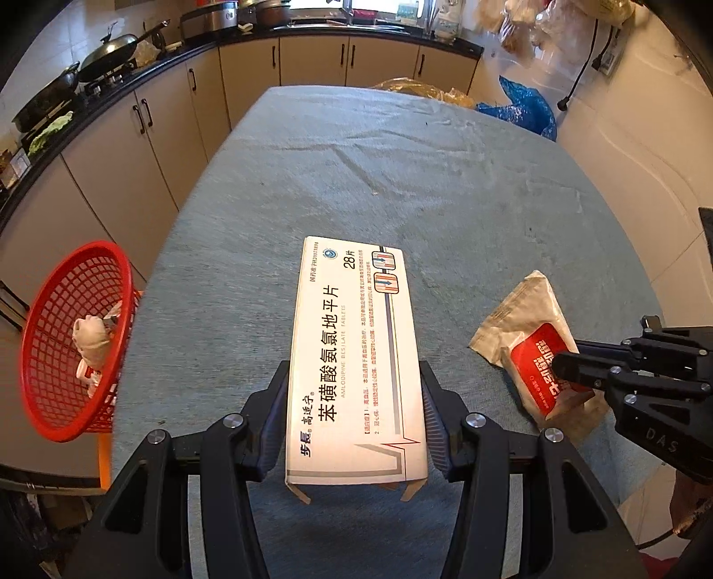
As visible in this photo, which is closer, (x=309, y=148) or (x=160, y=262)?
(x=160, y=262)

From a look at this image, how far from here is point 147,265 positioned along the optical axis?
869 millimetres

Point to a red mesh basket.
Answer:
(74, 339)

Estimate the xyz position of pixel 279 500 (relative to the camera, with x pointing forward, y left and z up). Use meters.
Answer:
(0.120, 0.043, -0.116)

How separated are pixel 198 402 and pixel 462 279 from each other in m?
0.21

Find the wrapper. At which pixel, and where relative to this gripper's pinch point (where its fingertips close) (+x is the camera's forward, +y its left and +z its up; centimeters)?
[528,343], offset (2.6, -11.8, 0.2)

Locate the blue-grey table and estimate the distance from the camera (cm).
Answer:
[401,178], 27.2 cm

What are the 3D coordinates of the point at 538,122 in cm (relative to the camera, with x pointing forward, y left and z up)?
(60.2, -59.4, 56.3)

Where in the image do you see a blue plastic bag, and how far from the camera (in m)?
[526,107], 0.604 m

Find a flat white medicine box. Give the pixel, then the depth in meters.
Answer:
[354, 356], 0.102 meters

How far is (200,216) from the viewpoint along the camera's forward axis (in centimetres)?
21.8

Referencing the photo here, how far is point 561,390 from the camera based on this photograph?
13.5cm

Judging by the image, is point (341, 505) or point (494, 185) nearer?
point (341, 505)

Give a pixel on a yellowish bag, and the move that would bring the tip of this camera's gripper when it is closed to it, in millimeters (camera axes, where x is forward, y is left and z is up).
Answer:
(424, 89), offset (643, -256, 794)

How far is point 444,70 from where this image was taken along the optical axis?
106.6 centimetres

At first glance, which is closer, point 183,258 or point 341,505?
point 341,505

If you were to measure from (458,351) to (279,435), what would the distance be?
0.456ft

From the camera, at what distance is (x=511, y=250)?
0.24m

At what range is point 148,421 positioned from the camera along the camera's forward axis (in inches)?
5.02

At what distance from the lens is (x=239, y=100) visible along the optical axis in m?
1.22

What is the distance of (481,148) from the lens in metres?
0.35

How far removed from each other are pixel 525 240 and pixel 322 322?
0.25 m

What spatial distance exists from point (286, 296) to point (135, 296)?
0.13m
